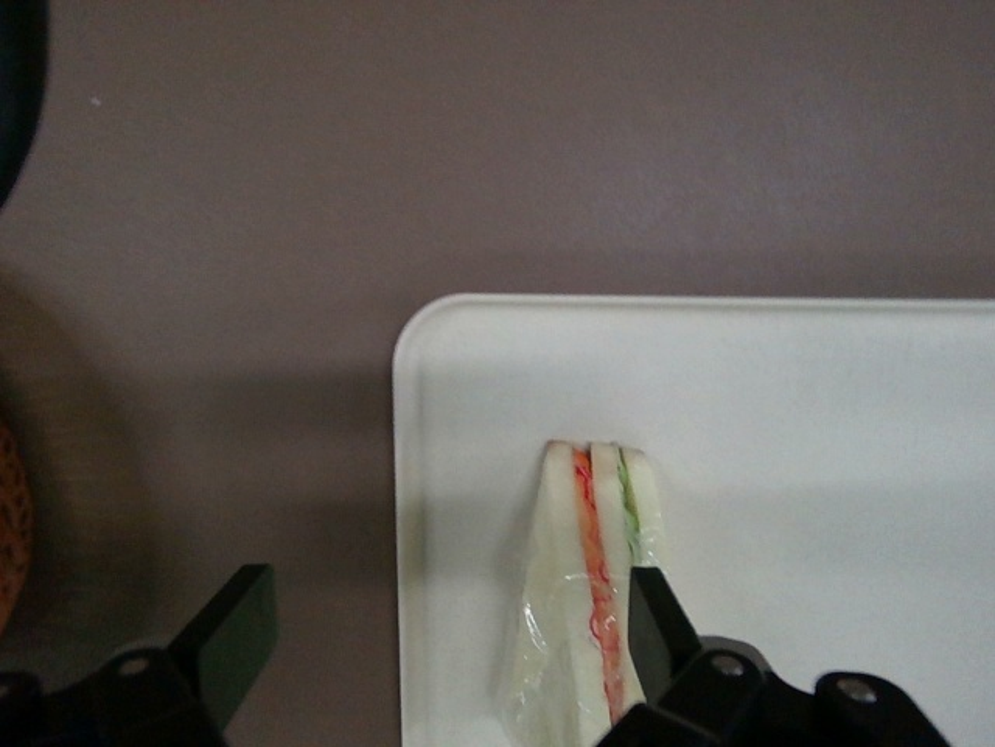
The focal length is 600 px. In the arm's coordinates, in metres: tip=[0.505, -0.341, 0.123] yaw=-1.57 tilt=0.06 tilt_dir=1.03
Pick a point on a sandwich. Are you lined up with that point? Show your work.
Sandwich: pixel (582, 601)
Spot straight below the gripper: (488, 457)
Offset right in the picture ≈ 0.040 m
Offset up in the picture ≈ -0.046 m
Picture right, in the arm's axes = (cos(yaw), sin(yaw)) = (cos(-1.57), sin(-1.57)) = (0.001, -1.000)
Picture up, in the arm's axes = (-sin(yaw), cos(yaw)) = (1.000, 0.001)
Move = offset right · picture right + offset up · picture up = 0.040 · (0.001, -1.000) + (-0.046) · (1.000, 0.001) = (-0.046, -0.040) m
Target = tip + move = (0.505, -0.341) + (-0.046, -0.040) = (0.459, -0.381) m
Distance to move = √((-0.046)² + (-0.040)²) = 0.061 m
Lined up (within 0.02 m)? 0.061 ≥ 0.02, so no
